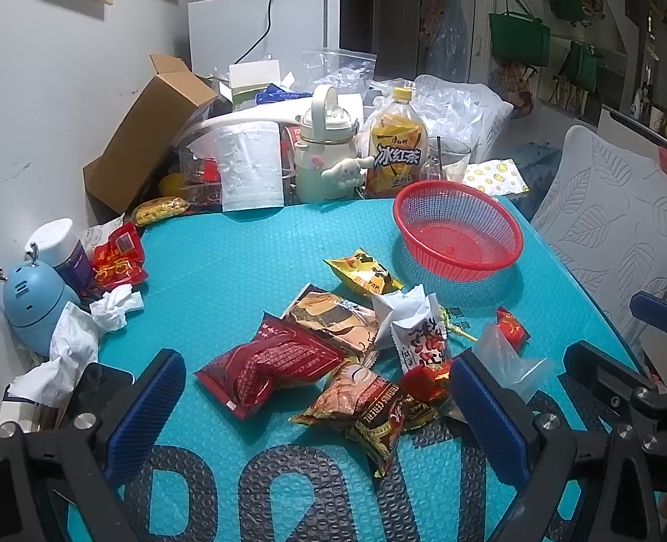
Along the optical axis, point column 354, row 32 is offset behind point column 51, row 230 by 2.744 metres.
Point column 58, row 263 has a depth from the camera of 0.268 metres.
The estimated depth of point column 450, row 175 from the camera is 0.512 metres.
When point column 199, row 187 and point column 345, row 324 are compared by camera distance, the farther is point column 199, row 187.
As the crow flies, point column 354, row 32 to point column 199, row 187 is 3.714 metres.
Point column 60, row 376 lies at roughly 0.203 metres from the camera.
